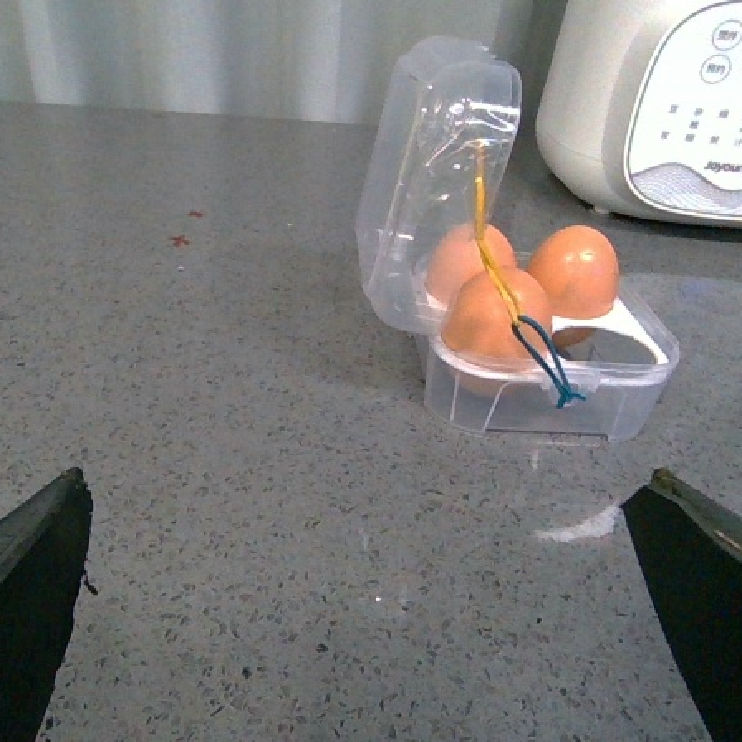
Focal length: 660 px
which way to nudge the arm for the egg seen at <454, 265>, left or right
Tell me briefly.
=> That's right.
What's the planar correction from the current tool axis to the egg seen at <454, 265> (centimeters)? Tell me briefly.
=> Go 5.4 cm to the right and 3.3 cm down.
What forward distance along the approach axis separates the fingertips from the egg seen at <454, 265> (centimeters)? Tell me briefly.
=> Looks like 17.2 cm.
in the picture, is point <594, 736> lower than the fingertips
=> Yes.
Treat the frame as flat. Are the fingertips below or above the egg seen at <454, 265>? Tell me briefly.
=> The fingertips appear below the egg seen at <454, 265> in the frame.
